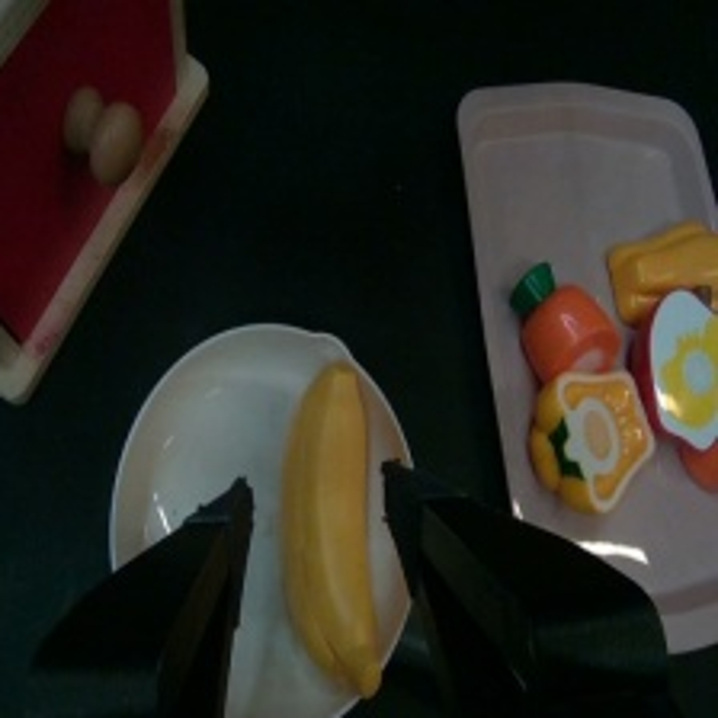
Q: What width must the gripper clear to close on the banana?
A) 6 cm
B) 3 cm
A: B)
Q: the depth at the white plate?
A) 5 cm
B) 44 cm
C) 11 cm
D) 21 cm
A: D)
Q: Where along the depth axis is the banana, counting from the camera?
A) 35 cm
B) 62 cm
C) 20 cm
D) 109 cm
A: C)
